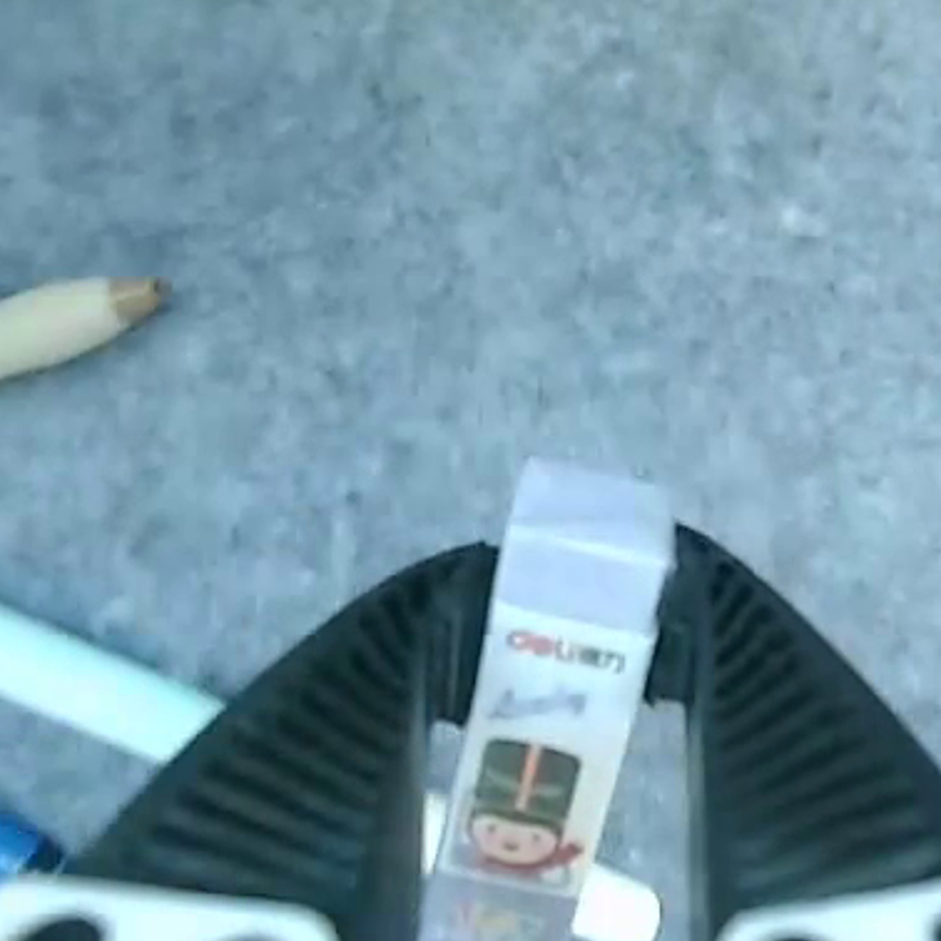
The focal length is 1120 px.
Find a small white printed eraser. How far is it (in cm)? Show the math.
Pixel: (548, 720)
Edges: (471, 703), (629, 737)
Apparent span = √((629 − 471)² + (737 − 703)²) = 162 px
True span ≈ 1.6 cm
Distance = focal length × true span ÷ apparent span = 1120 × 1.6 ÷ 162 = 11.1 cm
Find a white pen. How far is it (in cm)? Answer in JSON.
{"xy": [23, 663], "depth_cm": 17.3}
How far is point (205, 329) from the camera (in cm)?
16.4
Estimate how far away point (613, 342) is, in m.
0.16
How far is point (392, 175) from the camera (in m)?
0.15
